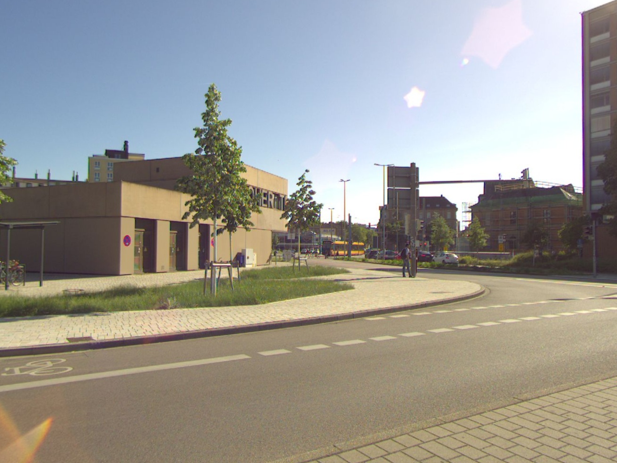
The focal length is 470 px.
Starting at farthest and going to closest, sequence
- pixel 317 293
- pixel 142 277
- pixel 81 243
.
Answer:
1. pixel 81 243
2. pixel 142 277
3. pixel 317 293

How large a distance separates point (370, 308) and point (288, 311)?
2.11 meters

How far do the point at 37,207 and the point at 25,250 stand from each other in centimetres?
245

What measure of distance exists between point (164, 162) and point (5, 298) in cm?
2264

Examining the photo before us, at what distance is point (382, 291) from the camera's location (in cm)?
1476

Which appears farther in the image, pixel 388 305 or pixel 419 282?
pixel 419 282

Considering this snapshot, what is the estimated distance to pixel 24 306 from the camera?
1031 centimetres

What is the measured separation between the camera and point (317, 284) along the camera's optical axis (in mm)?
16540

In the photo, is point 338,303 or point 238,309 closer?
point 238,309

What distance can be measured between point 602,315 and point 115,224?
2004cm

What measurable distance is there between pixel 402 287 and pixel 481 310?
5.54 metres

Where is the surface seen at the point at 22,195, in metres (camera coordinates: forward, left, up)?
(24.74, 15.98, 1.93)

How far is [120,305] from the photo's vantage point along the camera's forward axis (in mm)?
11104

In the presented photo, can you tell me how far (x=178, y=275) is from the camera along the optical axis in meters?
22.5

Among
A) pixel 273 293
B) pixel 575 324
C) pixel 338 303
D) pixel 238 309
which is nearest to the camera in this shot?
pixel 575 324

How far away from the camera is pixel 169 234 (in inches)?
1068

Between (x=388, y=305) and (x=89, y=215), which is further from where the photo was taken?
(x=89, y=215)

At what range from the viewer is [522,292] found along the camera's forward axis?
50.5 feet

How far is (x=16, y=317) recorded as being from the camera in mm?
9081

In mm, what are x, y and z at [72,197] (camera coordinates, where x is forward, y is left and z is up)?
(23473, 12391, 1698)

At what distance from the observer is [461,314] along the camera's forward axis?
10.2 m

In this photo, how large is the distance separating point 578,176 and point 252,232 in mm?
63081

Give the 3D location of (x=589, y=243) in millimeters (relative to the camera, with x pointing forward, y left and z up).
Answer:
(65272, -36962, -1568)
